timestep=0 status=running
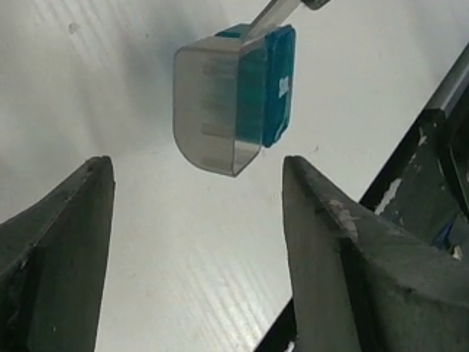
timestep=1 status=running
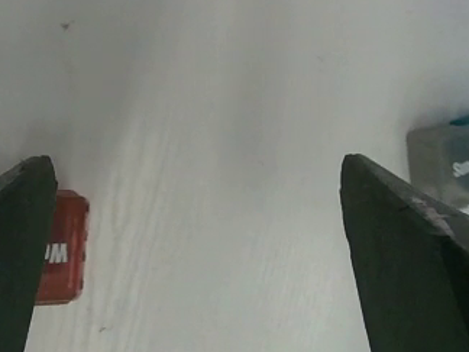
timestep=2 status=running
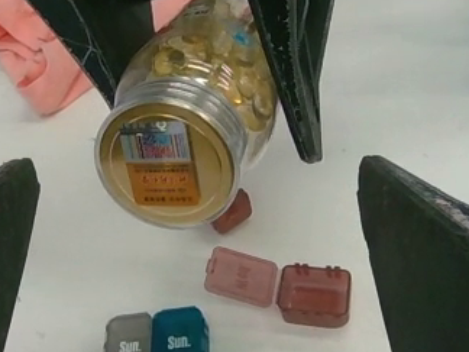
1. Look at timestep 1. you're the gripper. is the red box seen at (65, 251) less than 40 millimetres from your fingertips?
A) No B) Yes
A
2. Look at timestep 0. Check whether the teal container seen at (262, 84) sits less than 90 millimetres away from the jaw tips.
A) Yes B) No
A
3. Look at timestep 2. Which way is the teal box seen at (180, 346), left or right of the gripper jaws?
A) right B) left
B
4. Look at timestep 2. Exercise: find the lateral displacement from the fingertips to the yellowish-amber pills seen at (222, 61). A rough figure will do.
right by 8 millimetres
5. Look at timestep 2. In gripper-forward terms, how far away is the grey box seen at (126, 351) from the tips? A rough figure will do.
9 millimetres
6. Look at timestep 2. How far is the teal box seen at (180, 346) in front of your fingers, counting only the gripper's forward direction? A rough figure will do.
9 millimetres
